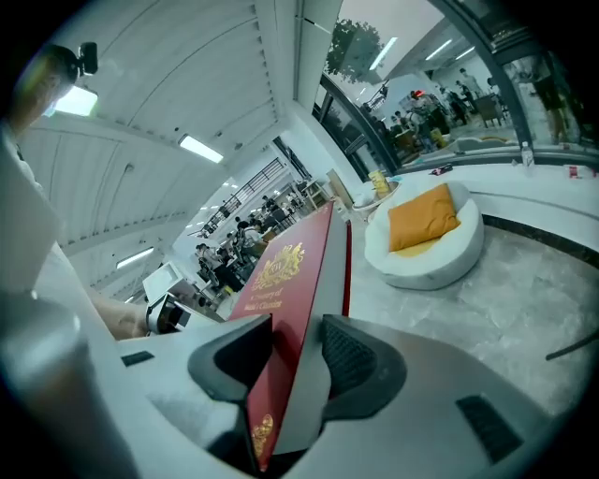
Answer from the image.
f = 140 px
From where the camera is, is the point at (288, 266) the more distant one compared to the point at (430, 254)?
No.
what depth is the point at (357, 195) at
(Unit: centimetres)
Approximately 264.9 centimetres.
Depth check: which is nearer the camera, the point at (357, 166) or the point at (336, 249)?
The point at (336, 249).
